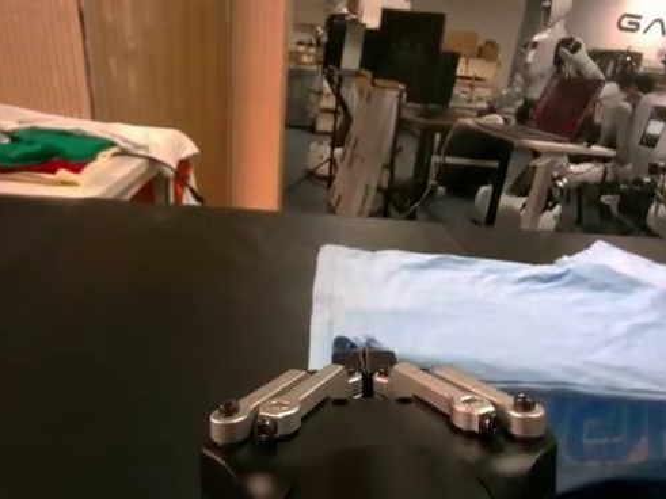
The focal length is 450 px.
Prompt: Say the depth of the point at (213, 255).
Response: It's about 19.5 inches away.

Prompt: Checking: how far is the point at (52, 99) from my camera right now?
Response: 63.8 inches.

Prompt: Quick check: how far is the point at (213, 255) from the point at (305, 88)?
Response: About 213.7 inches, straight-line.

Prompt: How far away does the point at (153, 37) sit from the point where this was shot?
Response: Estimated at 62.6 inches.

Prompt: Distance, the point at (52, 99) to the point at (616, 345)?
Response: It comes to 73.7 inches.

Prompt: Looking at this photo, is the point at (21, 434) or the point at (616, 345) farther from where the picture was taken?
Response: The point at (616, 345), I'd say.

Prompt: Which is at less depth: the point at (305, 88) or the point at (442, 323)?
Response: The point at (442, 323).

